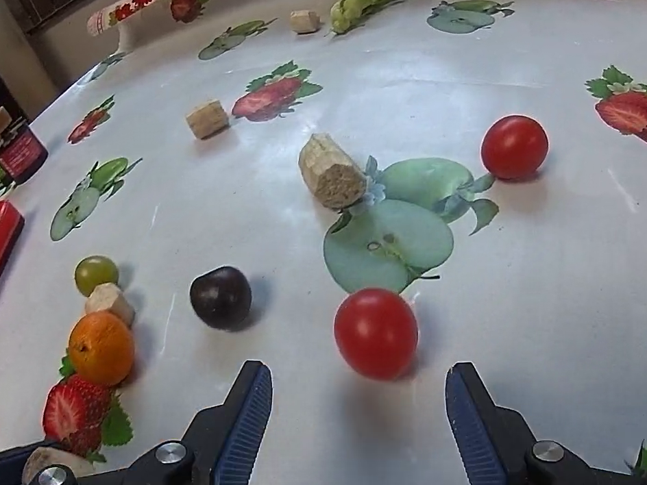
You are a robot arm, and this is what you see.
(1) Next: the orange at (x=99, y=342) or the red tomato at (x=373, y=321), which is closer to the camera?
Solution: The red tomato is closer to the camera.
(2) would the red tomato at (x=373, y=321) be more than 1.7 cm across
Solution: yes
